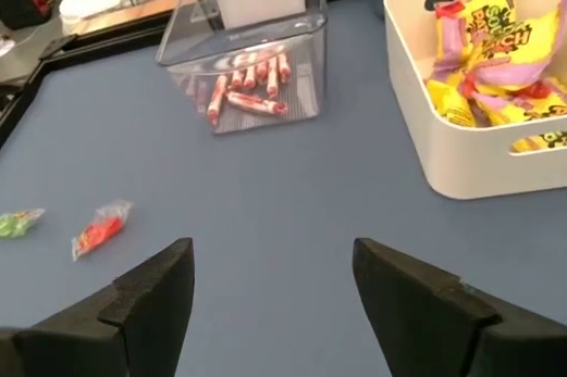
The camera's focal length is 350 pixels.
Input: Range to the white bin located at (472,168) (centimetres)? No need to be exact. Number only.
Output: 23
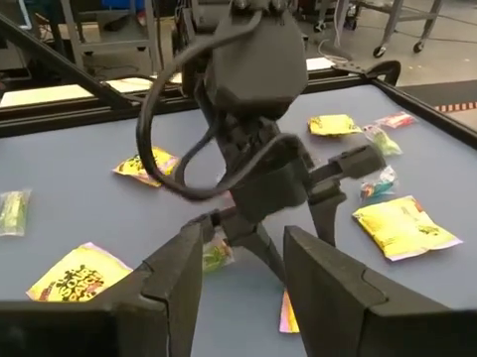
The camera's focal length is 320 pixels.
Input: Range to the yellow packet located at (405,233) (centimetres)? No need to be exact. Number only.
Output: 34
